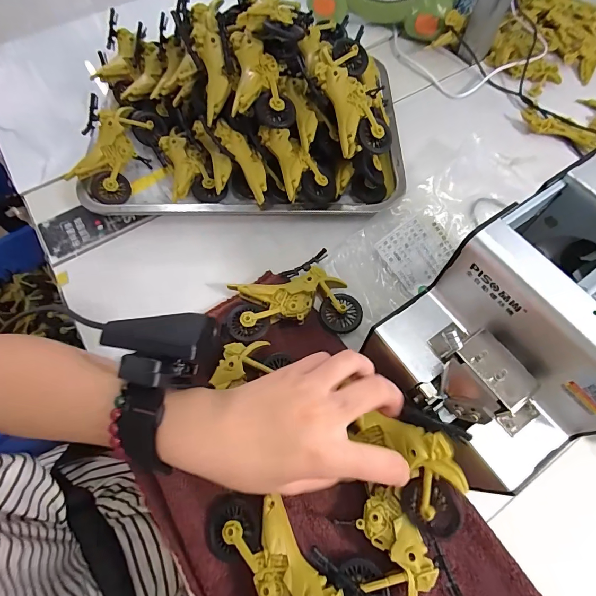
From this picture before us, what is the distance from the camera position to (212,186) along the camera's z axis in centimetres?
38.3

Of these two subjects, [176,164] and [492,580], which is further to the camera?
[176,164]

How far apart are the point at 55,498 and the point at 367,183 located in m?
0.41

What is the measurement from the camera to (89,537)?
1.064ft

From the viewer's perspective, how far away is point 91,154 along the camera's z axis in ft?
1.21

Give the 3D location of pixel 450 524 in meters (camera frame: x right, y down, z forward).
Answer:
(0.100, 0.147, 0.232)

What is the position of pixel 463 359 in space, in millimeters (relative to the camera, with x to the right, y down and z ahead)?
(100, 38, 216)

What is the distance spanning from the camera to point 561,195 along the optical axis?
232 mm

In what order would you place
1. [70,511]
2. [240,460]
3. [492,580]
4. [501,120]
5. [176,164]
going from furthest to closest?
[501,120] > [176,164] > [70,511] > [492,580] > [240,460]

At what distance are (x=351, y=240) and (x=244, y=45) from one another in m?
0.21

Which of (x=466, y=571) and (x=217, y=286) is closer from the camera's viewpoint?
(x=466, y=571)

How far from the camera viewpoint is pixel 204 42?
33.7cm

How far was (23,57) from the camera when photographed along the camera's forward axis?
782mm

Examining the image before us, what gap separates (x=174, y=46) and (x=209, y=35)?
102mm

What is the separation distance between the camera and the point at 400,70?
0.48 metres

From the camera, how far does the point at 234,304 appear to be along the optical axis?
332mm

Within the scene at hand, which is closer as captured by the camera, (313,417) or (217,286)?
(313,417)

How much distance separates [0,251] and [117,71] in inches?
22.35

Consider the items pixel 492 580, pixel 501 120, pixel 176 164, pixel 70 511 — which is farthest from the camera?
pixel 501 120

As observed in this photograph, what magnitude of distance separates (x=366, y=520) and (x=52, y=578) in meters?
0.23

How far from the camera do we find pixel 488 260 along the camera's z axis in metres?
0.20

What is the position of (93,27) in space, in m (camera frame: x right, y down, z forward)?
(-0.419, -0.555, 0.728)

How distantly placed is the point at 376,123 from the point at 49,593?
45.9 centimetres
